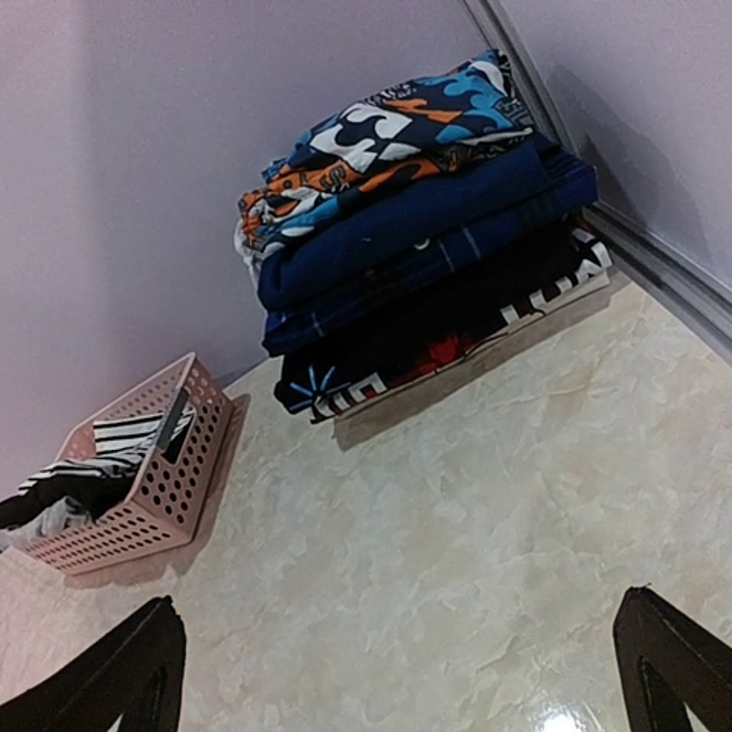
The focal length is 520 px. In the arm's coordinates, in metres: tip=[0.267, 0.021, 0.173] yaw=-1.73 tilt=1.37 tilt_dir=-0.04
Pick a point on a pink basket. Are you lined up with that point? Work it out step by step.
Pink basket: at (156, 519)
Where the gripper would land, going straight down: (597, 728)
Offset right in the image ≈ -0.323 m
Offset up in the image ≈ 0.205 m
Image right, in the arm's axes = (cos(yaw), sin(yaw)) = (cos(-1.73), sin(-1.73)) = (-0.159, -0.987)
Image up, in the arm's axes = (-sin(yaw), cos(yaw)) = (0.987, -0.159)
Move = offset right * image right + offset up * image up = -0.323 * (-0.159, -0.987) + 0.205 * (0.987, -0.159) = (0.254, 0.286) m
Target = tip + move = (0.267, 0.021) + (0.254, 0.286) = (0.521, 0.307) m
Length of the move = sqrt(0.254^2 + 0.286^2) = 0.383 m
Lined up (within 0.02 m)? 0.383 >= 0.02, so no
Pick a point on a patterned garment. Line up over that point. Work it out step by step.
Patterned garment: at (430, 125)
Where the gripper would land, going straight down: (597, 728)
Offset right in the image ≈ 0.036 m, after correcting for the viewing angle (in raw pixels, the point is left of the landing spot)
Offset up in the image ≈ 0.320 m
Image right, in the arm's axes = (cos(yaw), sin(yaw)) = (cos(-1.73), sin(-1.73)) = (-0.159, -0.987)
Image up, in the arm's axes = (-sin(yaw), cos(yaw)) = (0.987, -0.159)
Move = offset right * image right + offset up * image up = 0.036 * (-0.159, -0.987) + 0.320 * (0.987, -0.159) = (0.310, -0.086) m
Target = tip + move = (0.267, 0.021) + (0.310, -0.086) = (0.577, -0.065) m
Length of the move = sqrt(0.310^2 + (-0.086)^2) = 0.322 m
Lined up to begin with (within 0.02 m)? 0.322 >= 0.02, so no
